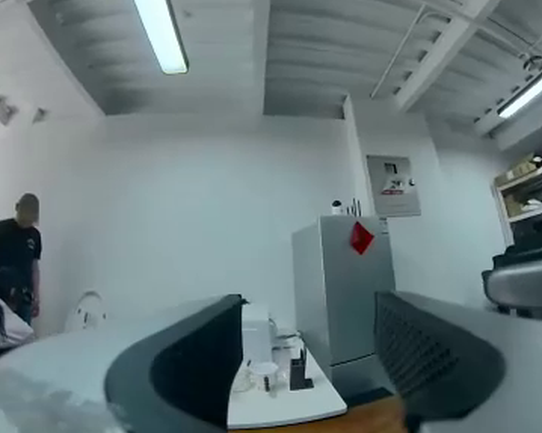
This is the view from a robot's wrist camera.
Looking through the camera, the surface at x=245, y=373 is about 0.82 m away.
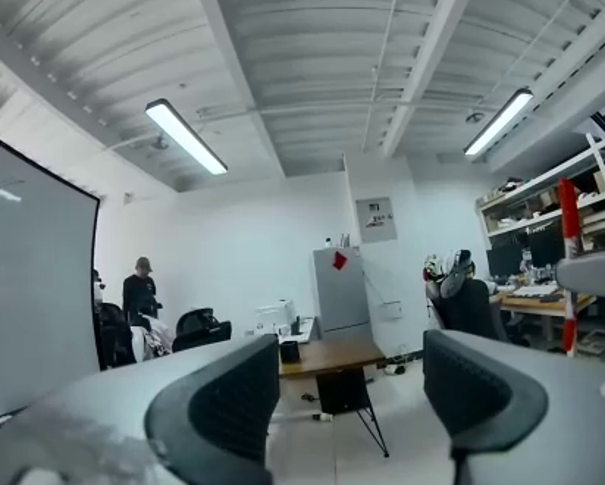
Looking through the camera, the surface at x=237, y=227 is about 3.07 m away.
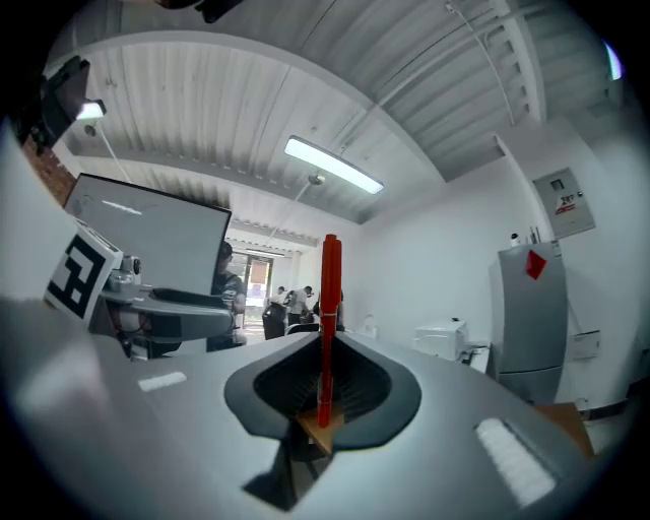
Looking through the camera, the surface at x=341, y=133 is about 1.38 m away.
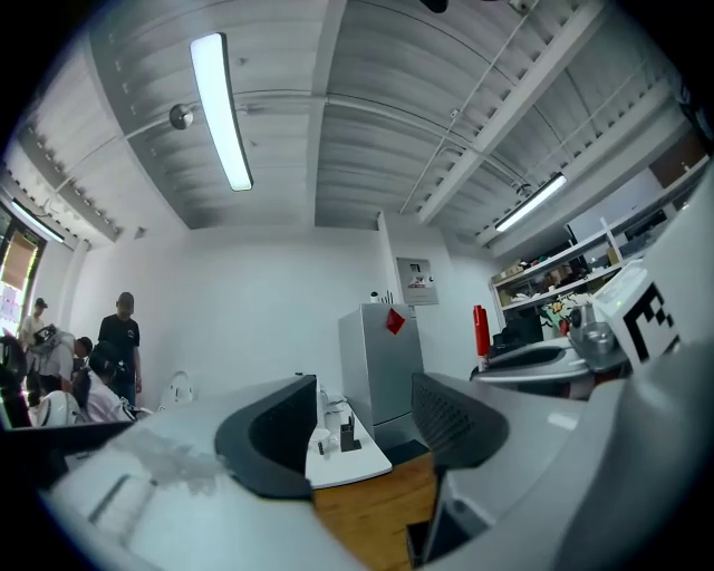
Looking through the camera, the surface at x=320, y=200 is about 1.84 m away.
